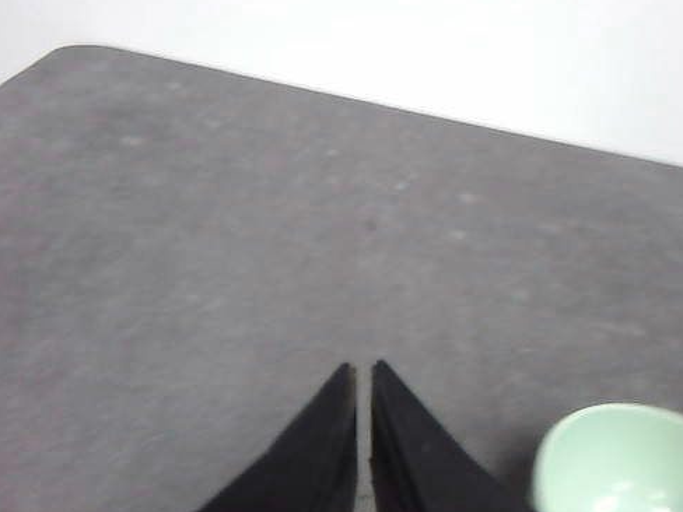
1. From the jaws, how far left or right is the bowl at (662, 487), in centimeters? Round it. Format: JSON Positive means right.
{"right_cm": 15}
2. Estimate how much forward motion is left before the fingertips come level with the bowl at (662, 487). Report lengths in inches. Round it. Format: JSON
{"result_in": 6}
